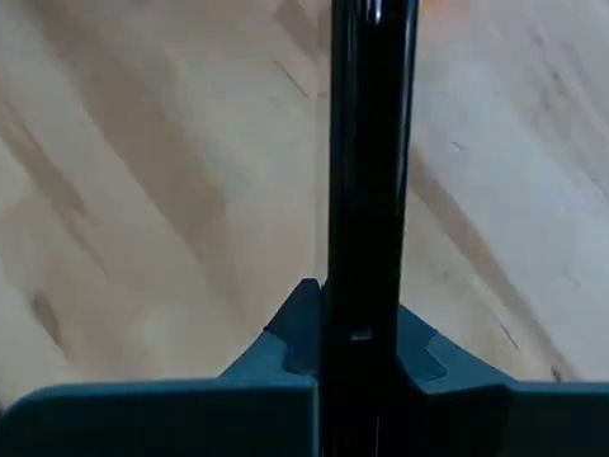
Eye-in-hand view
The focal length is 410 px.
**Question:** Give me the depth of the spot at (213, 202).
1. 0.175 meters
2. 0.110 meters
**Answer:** 1

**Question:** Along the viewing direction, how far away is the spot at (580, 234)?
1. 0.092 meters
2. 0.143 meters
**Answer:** 2

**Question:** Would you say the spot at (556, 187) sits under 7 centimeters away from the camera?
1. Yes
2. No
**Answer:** 2

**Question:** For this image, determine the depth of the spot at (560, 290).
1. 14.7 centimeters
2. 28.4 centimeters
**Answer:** 1

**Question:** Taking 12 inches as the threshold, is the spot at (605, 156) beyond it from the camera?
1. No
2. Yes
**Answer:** 1

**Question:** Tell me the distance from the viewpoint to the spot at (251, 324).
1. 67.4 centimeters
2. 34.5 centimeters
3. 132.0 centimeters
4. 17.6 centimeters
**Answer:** 4

